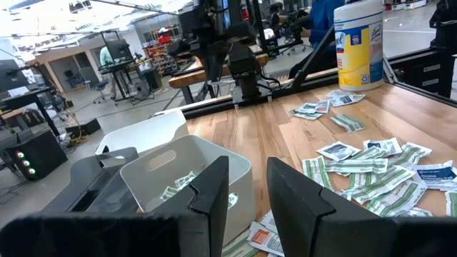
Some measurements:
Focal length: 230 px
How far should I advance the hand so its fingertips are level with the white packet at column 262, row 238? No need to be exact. Looks like 110 mm.
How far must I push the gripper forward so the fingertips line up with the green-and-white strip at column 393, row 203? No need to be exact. 120 mm ahead.
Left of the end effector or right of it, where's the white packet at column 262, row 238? It's right for the white packet at column 262, row 238.
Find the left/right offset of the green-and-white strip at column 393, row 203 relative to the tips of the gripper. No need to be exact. 174 mm right.
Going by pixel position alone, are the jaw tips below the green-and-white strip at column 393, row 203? No.
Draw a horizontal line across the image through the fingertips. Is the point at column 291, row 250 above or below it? In the image, the point at column 291, row 250 is below the fingertips.
